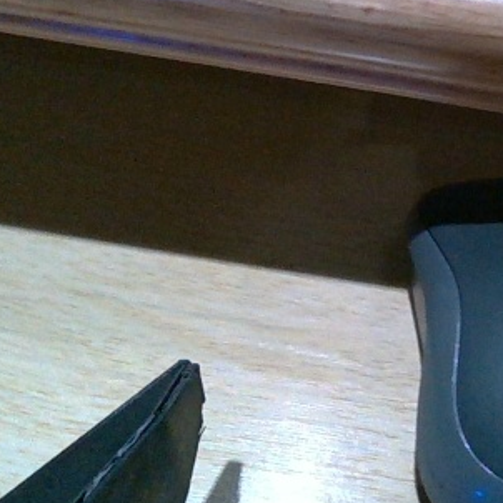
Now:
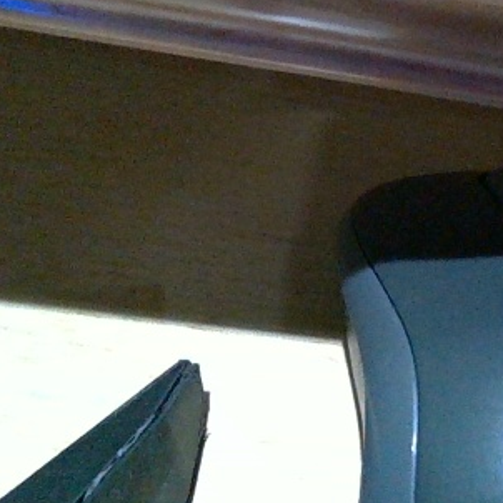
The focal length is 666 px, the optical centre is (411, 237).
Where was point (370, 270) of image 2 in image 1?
[427, 232]
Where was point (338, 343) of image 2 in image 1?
[405, 291]
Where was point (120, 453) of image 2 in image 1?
on the gripper
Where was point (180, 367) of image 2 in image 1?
on the gripper
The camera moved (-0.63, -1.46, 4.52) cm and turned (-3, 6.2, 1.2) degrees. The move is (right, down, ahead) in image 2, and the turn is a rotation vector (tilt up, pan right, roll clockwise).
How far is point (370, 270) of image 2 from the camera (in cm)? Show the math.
Same point in image 1: (427, 232)
Lens distortion: small
With the camera's turn undone = (427, 232) rotated by (3, -6.2, -1.2) degrees = (354, 197)
Disparity in y = 197 - 270 = -73 px
Pixels from centre = 197 - 237 = -40 px
Depth = (focal length × move down - pixels from centre × move ahead) / disparity = (666 × (-1.46) - (-40) × 4.52) / (-73) = (-972.36 - (-180.8)) / (-73) = -791.56 / (-73) = 10.8 cm
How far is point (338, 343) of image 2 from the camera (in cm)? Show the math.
Same point in image 1: (405, 291)
Lens distortion: small
With the camera's turn undone = (405, 291) rotated by (3, -6.2, -1.2) degrees = (333, 257)
Disparity in y = 257 - 343 = -86 px
Pixels from centre = 257 - 237 = 20 px
Depth = (focal length × move down - pixels from centre × move ahead) / disparity = (666 × (-1.46) - 20 × 4.52) / (-86) = (-972.36 - 90.4) / (-86) = -1062.76 / (-86) = 12.4 cm
